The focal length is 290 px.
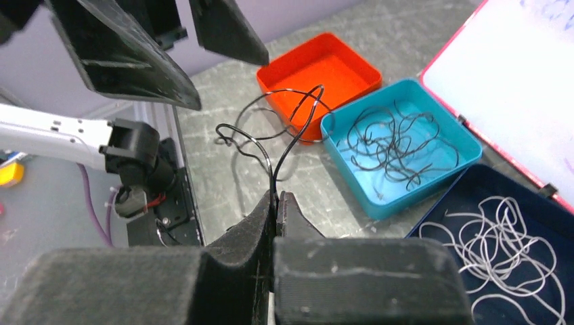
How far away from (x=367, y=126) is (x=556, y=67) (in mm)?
269

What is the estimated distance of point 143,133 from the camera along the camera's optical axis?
1.499 feet

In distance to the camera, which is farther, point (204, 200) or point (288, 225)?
point (204, 200)

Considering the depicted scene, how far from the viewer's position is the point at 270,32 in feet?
2.35

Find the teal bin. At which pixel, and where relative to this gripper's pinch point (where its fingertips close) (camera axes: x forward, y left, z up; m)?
(352, 183), offset (0.304, -0.099, -0.016)

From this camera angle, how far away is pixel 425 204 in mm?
446

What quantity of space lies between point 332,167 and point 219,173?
21.1 cm

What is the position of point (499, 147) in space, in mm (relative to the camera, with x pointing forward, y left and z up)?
(434, -309, 20)

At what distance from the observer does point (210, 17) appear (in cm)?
22.8

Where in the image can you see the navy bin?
(443, 204)

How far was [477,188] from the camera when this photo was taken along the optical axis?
433 millimetres

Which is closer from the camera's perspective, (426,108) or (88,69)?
(88,69)

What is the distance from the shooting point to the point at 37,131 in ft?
1.28

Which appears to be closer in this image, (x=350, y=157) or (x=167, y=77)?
(x=167, y=77)

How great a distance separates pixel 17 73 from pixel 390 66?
0.76 meters

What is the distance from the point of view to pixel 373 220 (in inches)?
17.68

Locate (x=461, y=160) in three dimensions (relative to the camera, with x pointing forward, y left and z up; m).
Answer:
(0.463, -0.268, 0.001)

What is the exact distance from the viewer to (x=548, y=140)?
1.291ft

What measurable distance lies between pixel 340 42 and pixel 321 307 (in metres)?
0.62
